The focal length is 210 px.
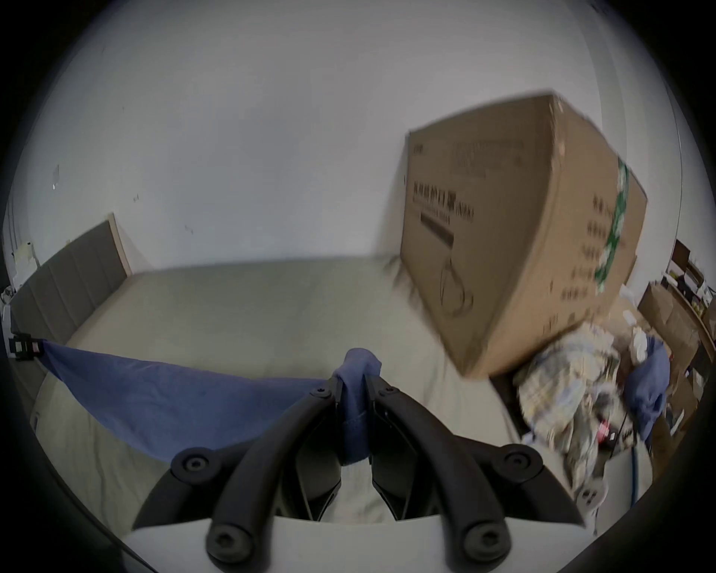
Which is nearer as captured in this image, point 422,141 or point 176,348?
point 176,348

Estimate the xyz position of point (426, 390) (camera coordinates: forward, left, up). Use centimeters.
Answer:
(33.6, -12.0, -18.2)

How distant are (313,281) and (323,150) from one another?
17.76 inches

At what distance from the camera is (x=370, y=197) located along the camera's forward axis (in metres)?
0.734

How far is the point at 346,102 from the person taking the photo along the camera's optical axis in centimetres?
53.4

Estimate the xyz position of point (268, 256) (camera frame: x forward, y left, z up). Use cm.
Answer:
(80.8, 36.5, 12.3)

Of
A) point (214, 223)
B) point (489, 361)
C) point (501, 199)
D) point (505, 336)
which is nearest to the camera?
point (501, 199)

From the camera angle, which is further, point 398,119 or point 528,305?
point 398,119

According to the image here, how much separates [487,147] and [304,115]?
619 mm

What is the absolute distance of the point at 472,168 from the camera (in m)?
0.270

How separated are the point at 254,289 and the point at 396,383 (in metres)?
0.491

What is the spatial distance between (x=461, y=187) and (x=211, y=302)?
691 mm

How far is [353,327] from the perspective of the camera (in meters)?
0.475

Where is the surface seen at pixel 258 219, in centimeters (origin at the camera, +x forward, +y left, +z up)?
(72.7, 37.8, 25.6)

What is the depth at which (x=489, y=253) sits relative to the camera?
261mm

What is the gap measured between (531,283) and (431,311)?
0.265m

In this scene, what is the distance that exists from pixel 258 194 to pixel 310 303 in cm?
47.0

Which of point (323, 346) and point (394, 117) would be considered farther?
point (394, 117)

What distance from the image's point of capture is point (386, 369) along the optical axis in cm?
37.7

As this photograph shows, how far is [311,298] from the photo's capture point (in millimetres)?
566

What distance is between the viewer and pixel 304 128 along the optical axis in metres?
0.573

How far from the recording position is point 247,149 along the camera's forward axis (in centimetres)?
58.1

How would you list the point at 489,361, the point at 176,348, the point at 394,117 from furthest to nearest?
the point at 394,117, the point at 176,348, the point at 489,361
